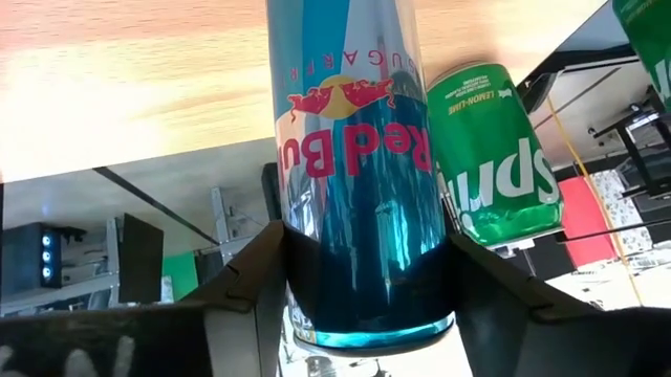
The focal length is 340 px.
Input: With the camera as the reference point, is the green can at [488, 152] farther or closer than the blue-and-silver Red Bull can at [360, 195]?
(a) closer
(b) farther
Output: b
Input: Locate the green can at [488, 152] first; is the blue-and-silver Red Bull can at [360, 195] on its left or right side in the image?
(a) right
(b) left
Output: b
Input: Considering only up and down in the image, which one takes the gripper away from the blue-and-silver Red Bull can at [360, 195]?
(a) up
(b) down
Output: b
